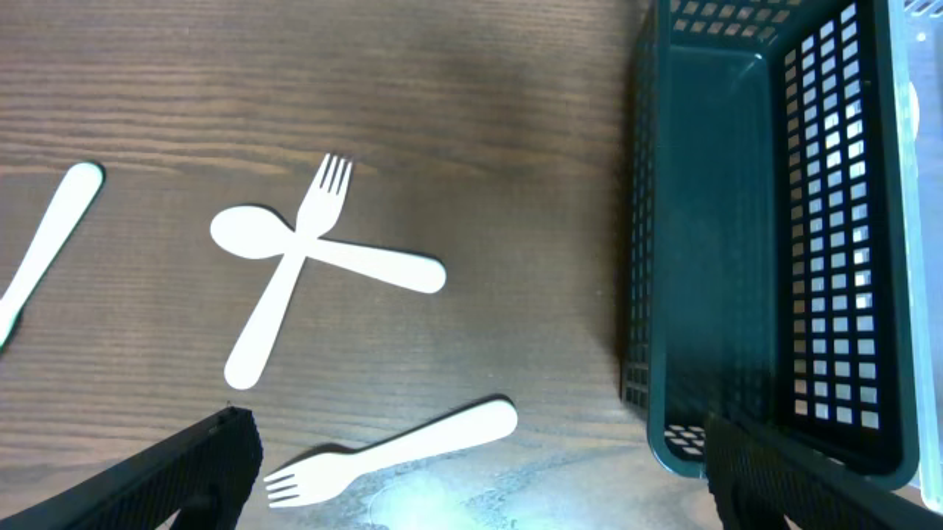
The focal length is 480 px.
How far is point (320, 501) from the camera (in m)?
0.292
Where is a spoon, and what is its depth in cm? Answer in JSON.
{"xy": [376, 265], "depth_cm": 31.7}
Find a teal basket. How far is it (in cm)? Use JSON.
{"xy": [707, 221], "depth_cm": 32.8}
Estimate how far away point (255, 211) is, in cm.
32.1
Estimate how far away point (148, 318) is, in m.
0.308
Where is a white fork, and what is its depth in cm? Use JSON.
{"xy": [395, 448], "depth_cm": 29.8}
